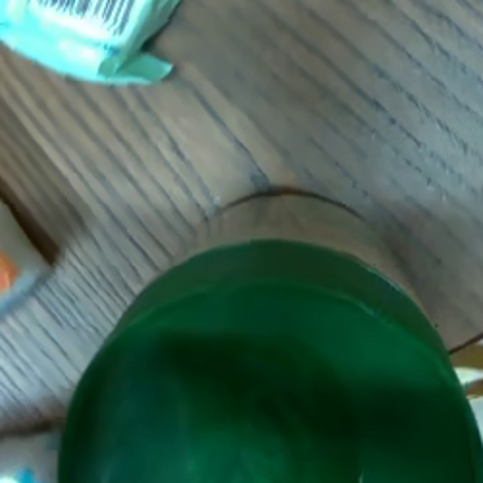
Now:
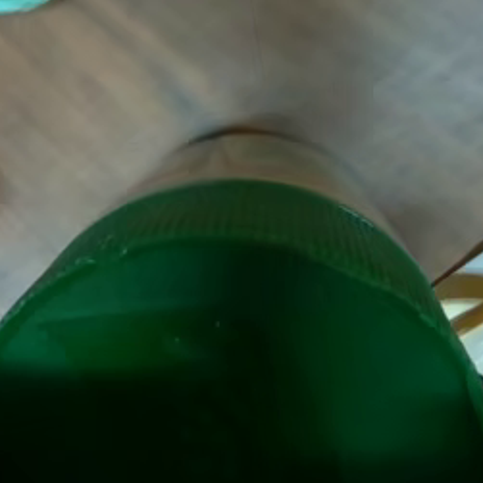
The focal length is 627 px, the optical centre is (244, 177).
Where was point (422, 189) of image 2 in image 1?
[454, 280]
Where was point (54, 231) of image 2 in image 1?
[126, 271]
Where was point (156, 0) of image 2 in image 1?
[248, 88]
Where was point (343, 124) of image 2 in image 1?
[393, 214]
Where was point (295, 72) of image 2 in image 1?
[358, 164]
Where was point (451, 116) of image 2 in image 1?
out of view
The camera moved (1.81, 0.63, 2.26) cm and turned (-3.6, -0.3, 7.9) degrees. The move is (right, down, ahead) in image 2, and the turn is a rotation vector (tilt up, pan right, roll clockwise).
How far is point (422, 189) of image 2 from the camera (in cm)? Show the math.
Same point in image 1: (454, 280)
Lens distortion: small
Without the rotation = (454, 280) rotated by (3.6, 0.3, -7.9) degrees = (466, 210)
Parallax in x = 466 - 422 = 44 px
Pixels from centre = 466 - 244 = 222 px
Depth = (focal length · move right - pixels from centre · move ahead) / parallax = (627 · 1.81 - 222 · 2.26) / 44 = (1134.87 - 501.72) / 44 = 633.15 / 44 = 14.4 cm
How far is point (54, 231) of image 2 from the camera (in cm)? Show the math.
Same point in image 1: (126, 271)
Lens distortion: small
Without the rotation = (126, 271) rotated by (3.6, 0.3, -7.9) degrees = (142, 246)
Parallax in x = 142 - 54 = 88 px
Pixels from centre = 142 - 244 = -102 px
Depth = (focal length · move right - pixels from centre · move ahead) / parallax = (627 · 1.81 - (-102) · 2.26) / 88 = (1134.87 - (-230.52)) / 88 = 1365.39 / 88 = 15.5 cm
